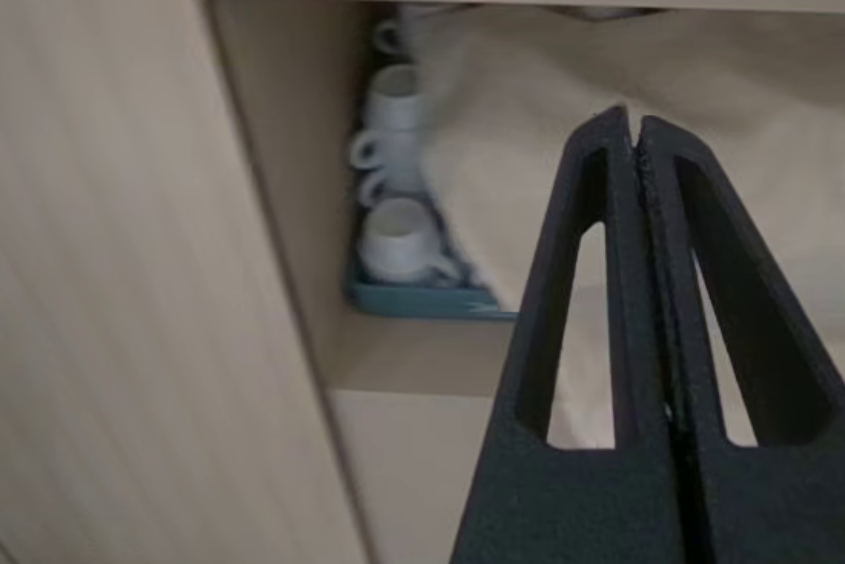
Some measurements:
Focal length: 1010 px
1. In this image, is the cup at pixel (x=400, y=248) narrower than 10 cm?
yes
